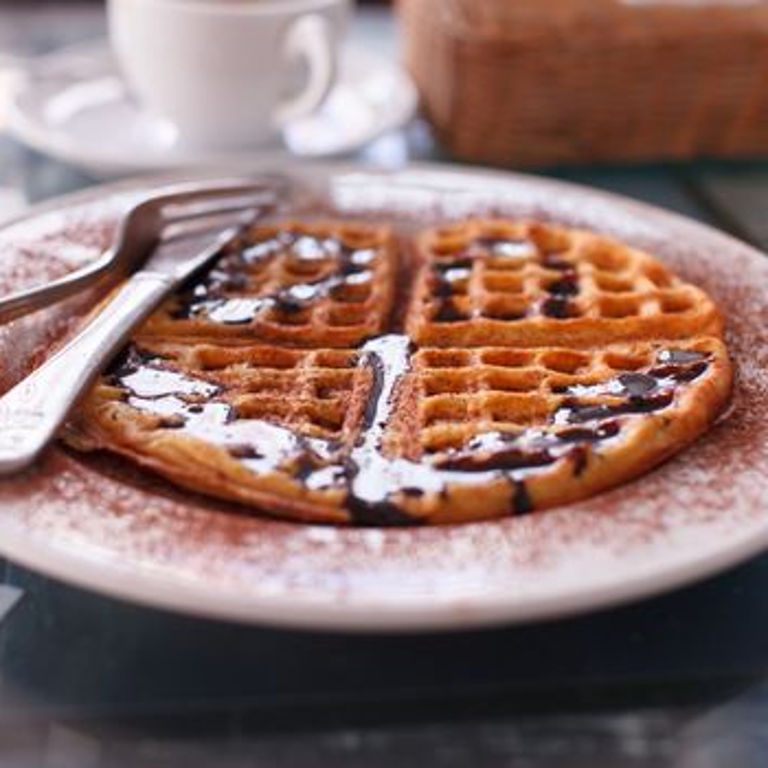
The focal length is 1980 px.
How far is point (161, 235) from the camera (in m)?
0.628
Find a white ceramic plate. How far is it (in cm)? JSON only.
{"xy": [382, 571], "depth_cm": 44.8}
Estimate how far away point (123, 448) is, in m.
0.507
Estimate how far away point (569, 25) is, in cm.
74.0
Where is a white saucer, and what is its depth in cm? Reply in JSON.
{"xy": [141, 139], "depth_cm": 77.5}
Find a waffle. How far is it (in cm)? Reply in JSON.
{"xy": [413, 371], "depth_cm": 56.8}
